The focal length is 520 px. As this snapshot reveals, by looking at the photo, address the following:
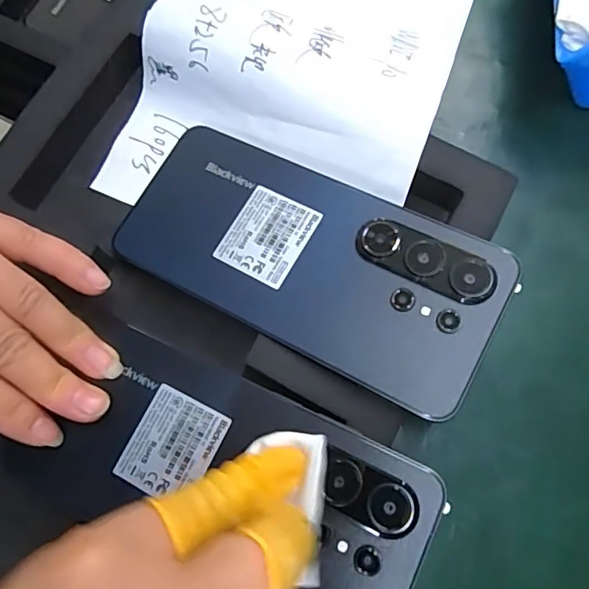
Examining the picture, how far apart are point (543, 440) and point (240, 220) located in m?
0.171

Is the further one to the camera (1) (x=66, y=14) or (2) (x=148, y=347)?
(1) (x=66, y=14)

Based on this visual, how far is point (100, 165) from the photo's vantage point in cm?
26.2

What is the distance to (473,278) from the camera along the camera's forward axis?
20.9 cm

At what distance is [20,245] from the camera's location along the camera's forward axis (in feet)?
0.700

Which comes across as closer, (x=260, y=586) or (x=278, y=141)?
(x=260, y=586)

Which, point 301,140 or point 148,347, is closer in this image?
point 148,347

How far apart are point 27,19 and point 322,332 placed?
362 millimetres

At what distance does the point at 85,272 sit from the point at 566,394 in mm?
224

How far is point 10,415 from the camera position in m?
0.202

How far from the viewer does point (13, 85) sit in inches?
16.33

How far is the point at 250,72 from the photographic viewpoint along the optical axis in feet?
0.808

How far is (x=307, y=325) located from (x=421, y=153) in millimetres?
96

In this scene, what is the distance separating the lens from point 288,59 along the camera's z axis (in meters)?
0.244

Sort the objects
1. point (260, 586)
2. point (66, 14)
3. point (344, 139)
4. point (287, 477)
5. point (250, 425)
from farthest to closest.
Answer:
1. point (66, 14)
2. point (344, 139)
3. point (250, 425)
4. point (287, 477)
5. point (260, 586)

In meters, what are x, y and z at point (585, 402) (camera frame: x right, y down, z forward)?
(0.136, 0.050, 0.243)

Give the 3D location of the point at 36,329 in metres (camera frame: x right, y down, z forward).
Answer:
(-0.104, 0.014, 0.211)

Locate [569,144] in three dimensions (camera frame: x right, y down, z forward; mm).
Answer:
(147, -80, 278)

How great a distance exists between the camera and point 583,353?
9.83 inches

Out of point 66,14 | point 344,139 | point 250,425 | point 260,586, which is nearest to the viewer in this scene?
point 260,586

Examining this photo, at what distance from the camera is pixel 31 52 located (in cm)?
38.1

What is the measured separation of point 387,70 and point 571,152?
4.48 inches

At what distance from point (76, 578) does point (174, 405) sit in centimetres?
8.7
